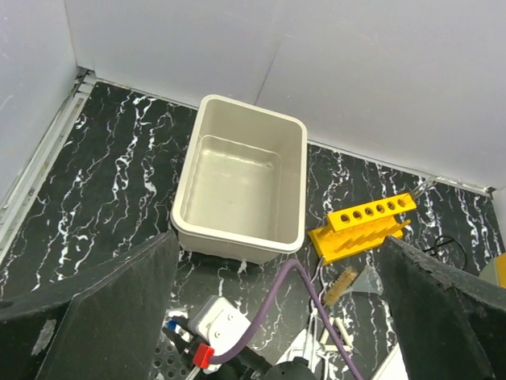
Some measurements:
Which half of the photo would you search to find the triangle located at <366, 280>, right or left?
right

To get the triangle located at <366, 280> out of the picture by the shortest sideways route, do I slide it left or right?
right

